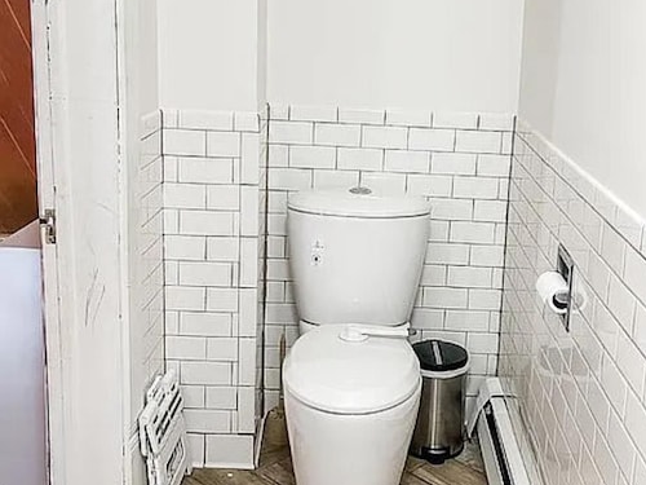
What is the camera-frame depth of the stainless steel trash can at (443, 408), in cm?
261.3
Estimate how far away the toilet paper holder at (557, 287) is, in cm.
185.2
